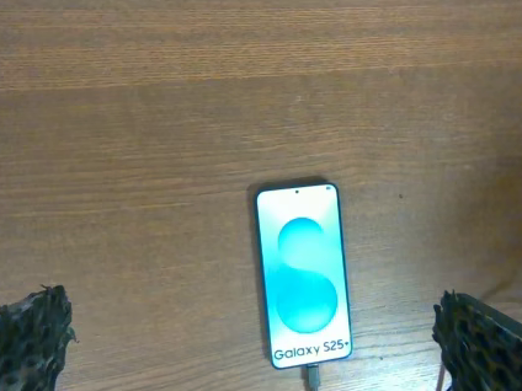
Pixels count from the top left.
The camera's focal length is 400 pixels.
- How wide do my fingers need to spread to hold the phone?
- Just about 7.3 centimeters.
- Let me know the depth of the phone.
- The phone sits about 35.2 centimeters away.
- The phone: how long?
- Maybe 15.7 centimeters.
